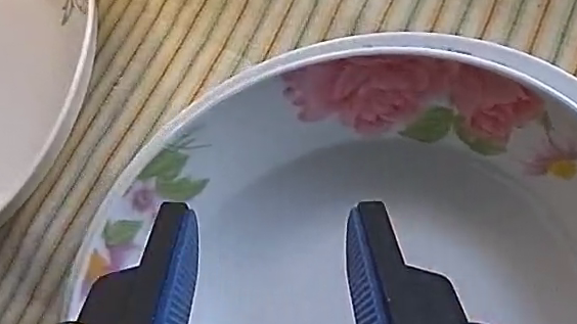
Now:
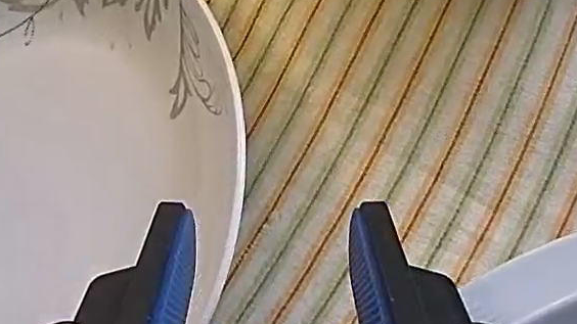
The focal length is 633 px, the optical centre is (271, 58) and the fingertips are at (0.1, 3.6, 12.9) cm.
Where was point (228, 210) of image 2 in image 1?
[79, 59]
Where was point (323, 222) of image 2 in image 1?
[149, 82]
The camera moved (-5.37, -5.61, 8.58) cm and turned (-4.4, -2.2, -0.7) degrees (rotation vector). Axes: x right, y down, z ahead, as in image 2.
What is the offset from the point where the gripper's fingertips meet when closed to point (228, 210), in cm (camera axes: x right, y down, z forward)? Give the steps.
Same point in image 1: (79, 59)
Lens distortion: small
With the camera's turn undone = (79, 59) rotated by (4.4, 2.2, 0.7) degrees = (105, 8)
Parallax in y = 8 - 210 = -202 px
Pixels from centre = 8 - 58 = -50 px
Depth = (focal length * move down - pixels from centre * move ahead) / parallax = (633 * (-5.61) - (-50) * 8.58) / (-202) = (-3551.13 - (-429)) / (-202) = -3122.13 / (-202) = 15.5 cm
Right of the camera = (x - centre x) * depth / focal length = (228 - 271) * 15.5 / 633 = -1.1 cm
Down from the camera = (y - centre y) * depth / focal length = (210 - 58) * 15.5 / 633 = 3.7 cm
From the fingertips = (right, down, depth) - fingertips = (-1.1, 3.7, 15.5) - (0.1, 3.6, 12.9) = (-1.2, 0.1, 2.6) cm
Between the fingers? no
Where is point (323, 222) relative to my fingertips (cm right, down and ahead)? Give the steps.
Same point in image 1: (149, 82)
Lens distortion: small
With the camera's turn undone = (149, 82) rotated by (4.4, 2.2, 0.7) degrees = (174, 32)
Parallax in y = 32 - 222 = -190 px
Pixels from centre = 32 - 58 = -26 px
Depth = (focal length * move down - pixels from centre * move ahead) / parallax = (633 * (-5.61) - (-26) * 8.58) / (-190) = (-3551.13 - (-223.08)) / (-190) = -3328.05 / (-190) = 17.5 cm
Right of the camera = (x - centre x) * depth / focal length = (323 - 271) * 17.5 / 633 = 1.4 cm
Down from the camera = (y - centre y) * depth / focal length = (222 - 58) * 17.5 / 633 = 4.5 cm
From the fingertips = (right, down, depth) - fingertips = (1.4, 4.5, 17.5) - (0.1, 3.6, 12.9) = (1.3, 0.9, 4.6) cm
Between the fingers? no
